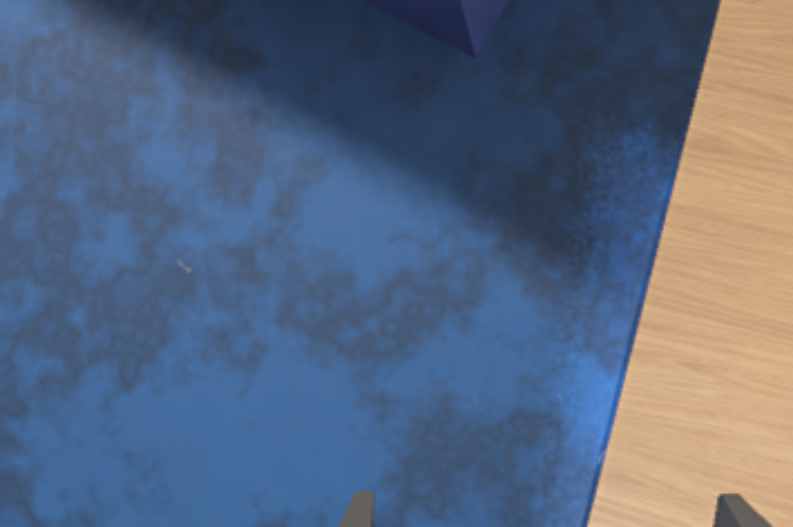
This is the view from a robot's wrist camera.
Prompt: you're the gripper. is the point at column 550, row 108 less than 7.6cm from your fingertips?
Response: nope

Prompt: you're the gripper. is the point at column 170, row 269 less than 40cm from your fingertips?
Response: yep

